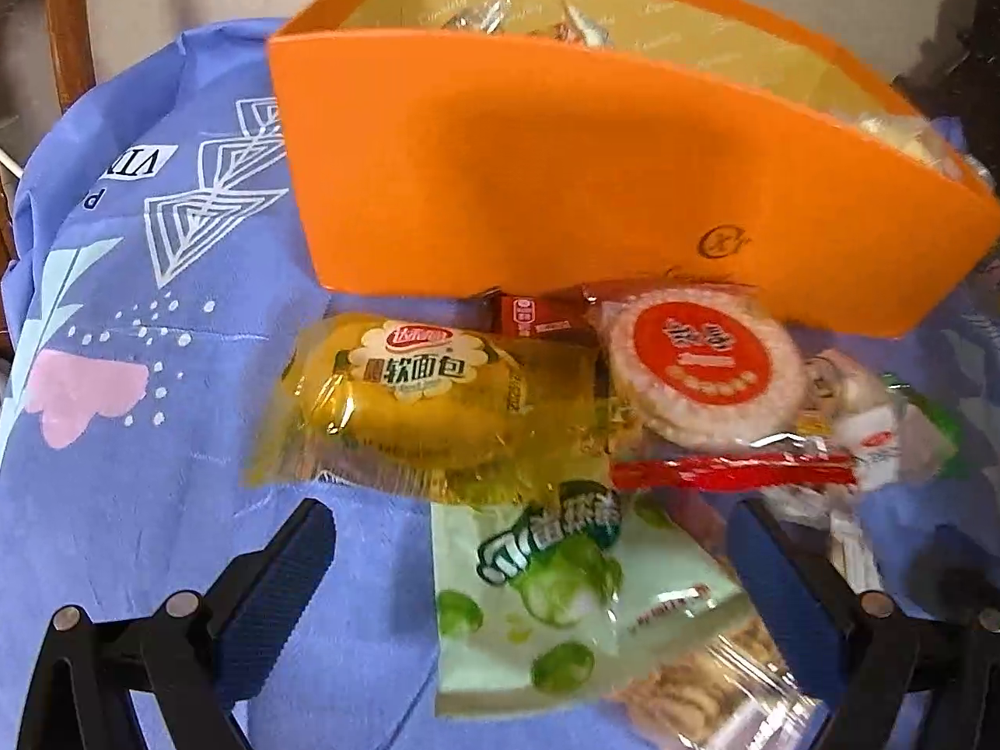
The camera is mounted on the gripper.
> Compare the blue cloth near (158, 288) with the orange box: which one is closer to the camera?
orange box
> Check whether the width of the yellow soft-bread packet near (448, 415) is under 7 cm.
Yes
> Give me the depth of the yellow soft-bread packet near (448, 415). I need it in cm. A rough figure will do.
13
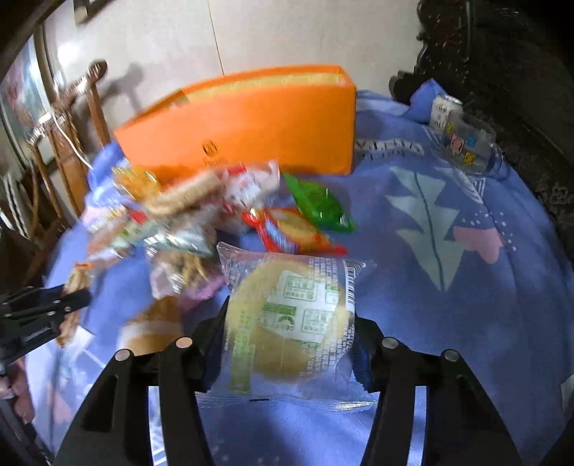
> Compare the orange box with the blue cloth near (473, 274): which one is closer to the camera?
blue cloth
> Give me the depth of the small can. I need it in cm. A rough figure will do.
26
